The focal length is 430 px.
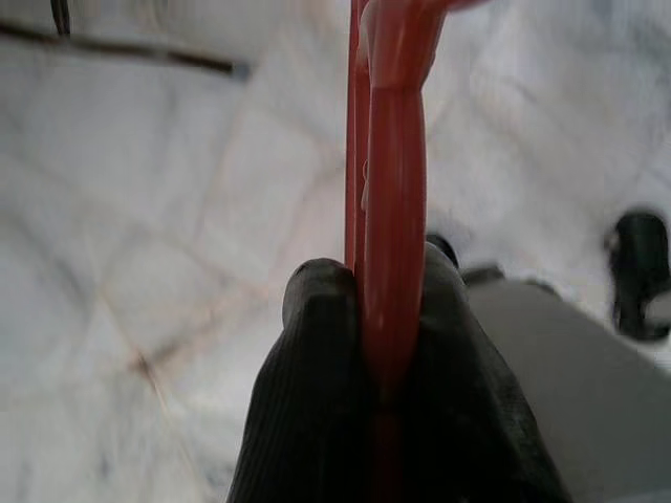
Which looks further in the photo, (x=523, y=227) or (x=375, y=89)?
(x=523, y=227)

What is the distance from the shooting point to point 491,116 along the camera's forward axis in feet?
2.020

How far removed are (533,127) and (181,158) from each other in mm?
538

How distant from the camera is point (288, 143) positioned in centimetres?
65.7

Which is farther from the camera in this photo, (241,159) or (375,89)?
(241,159)

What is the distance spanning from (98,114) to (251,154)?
0.334 m

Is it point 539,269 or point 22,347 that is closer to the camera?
point 539,269

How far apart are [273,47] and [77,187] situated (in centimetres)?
45.0

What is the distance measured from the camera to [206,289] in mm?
703

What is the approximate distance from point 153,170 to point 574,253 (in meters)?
0.672

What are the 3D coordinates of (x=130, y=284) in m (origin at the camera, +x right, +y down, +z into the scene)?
(-0.358, 0.063, 0.732)

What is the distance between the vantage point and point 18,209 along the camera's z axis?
823mm

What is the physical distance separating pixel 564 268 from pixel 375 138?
656 millimetres

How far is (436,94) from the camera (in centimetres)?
62.0

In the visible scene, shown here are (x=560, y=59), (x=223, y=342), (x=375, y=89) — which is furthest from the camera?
(x=223, y=342)

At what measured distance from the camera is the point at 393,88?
0.200 ft

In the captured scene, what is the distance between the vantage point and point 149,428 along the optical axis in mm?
755

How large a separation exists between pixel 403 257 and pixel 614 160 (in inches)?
26.52

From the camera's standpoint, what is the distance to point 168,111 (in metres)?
0.700

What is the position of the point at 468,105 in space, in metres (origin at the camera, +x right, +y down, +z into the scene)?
(0.184, -0.205, 0.617)

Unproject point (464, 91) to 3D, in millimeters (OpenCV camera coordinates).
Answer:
(179, -224, 616)

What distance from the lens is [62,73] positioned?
809mm

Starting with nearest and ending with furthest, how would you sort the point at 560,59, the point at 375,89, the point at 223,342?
the point at 375,89, the point at 560,59, the point at 223,342
